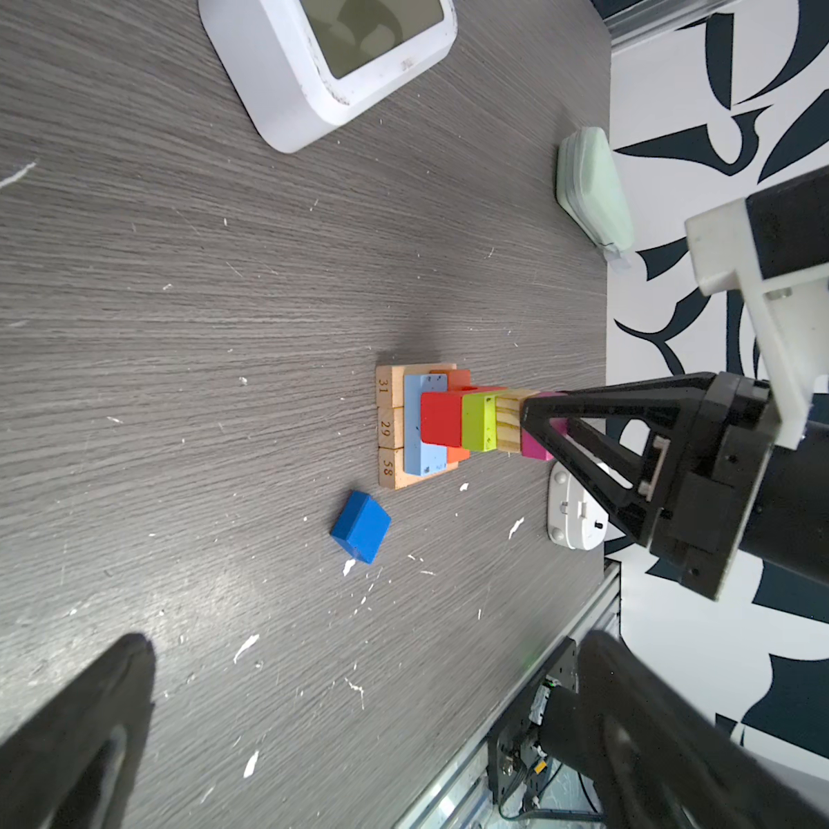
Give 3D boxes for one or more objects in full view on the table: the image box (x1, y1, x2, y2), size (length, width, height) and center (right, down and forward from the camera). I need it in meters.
1. blue cube: [331, 490, 391, 564]; [0.030, 0.030, 0.015]; [-0.035, 0.063, 0.282] m

